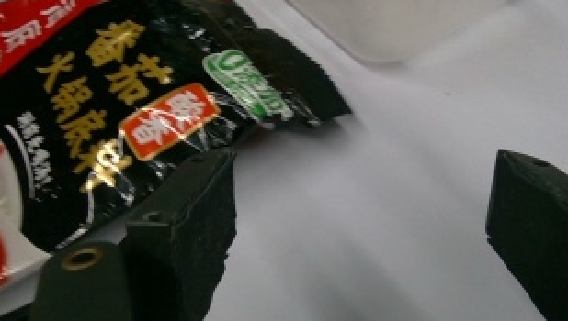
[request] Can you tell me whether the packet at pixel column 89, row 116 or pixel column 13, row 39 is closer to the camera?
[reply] The packet at pixel column 89, row 116
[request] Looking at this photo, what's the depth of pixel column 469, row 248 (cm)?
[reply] 14.2 cm
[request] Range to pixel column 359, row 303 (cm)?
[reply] 13.7 cm
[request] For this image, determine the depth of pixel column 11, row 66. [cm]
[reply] 18.2 cm
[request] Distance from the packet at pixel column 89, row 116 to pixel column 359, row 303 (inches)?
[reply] 4.6 in
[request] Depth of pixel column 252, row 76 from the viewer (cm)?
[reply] 15.7 cm
